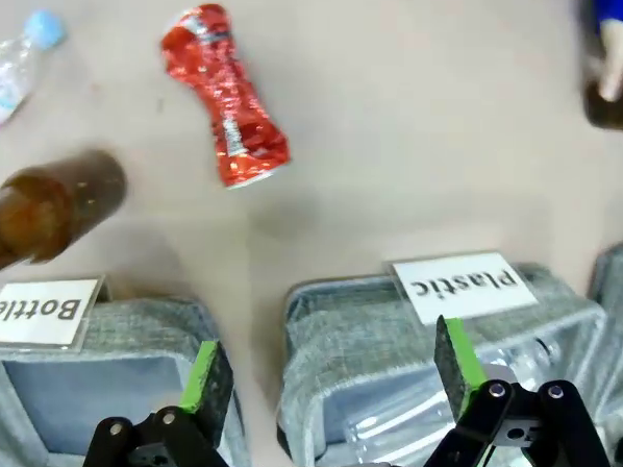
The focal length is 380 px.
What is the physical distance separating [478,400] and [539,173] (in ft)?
1.020

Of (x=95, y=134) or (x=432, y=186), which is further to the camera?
(x=432, y=186)

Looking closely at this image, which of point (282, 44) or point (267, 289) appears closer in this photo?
point (282, 44)

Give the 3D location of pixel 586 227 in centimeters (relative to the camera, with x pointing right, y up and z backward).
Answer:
(31.3, 0.8, -35.1)

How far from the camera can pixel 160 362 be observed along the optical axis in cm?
30.6

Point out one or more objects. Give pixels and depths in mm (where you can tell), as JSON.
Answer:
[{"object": "red can", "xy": [224, 94], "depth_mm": 222}, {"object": "brown bottle", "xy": [44, 210], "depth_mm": 156}, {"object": "clear plastic bottle", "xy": [9, 68]}, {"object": "table", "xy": [418, 140], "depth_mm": 294}]

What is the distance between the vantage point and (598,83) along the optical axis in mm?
284

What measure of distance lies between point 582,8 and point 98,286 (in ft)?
1.791

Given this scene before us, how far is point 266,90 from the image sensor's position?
26.6 cm

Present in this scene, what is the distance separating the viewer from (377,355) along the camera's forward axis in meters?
0.231

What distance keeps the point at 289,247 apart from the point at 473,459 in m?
0.245

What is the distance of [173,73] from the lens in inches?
9.02

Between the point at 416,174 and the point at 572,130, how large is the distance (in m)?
0.191

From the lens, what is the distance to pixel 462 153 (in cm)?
30.3

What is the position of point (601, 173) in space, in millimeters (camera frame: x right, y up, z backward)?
(328, 69, -334)

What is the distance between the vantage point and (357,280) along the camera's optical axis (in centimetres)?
31.7

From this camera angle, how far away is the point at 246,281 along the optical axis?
0.306 metres

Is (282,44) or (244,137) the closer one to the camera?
(244,137)
